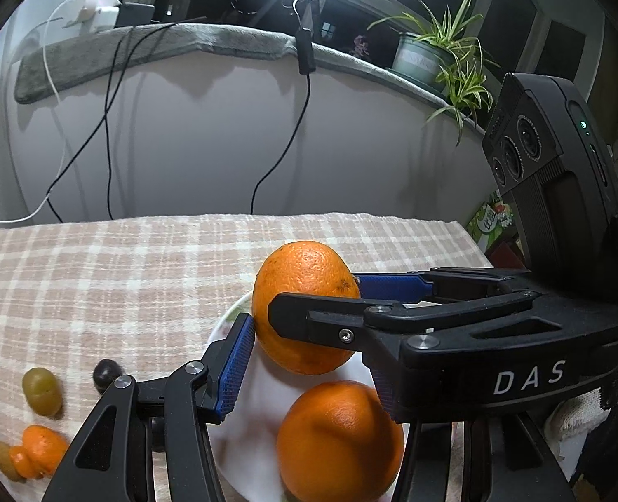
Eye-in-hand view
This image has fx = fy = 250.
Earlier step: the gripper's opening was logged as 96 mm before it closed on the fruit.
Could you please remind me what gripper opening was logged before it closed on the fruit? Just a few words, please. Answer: 96 mm
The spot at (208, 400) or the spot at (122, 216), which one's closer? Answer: spot at (208, 400)
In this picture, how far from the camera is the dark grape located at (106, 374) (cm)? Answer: 10.0
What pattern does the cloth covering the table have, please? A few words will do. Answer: A checked pattern
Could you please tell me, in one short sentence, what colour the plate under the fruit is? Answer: The plate is mostly white.
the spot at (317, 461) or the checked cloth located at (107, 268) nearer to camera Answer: spot at (317, 461)
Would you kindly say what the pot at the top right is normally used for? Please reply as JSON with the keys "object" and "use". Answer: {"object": "pot", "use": "holding a growing plant"}
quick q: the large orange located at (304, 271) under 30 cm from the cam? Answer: Yes.
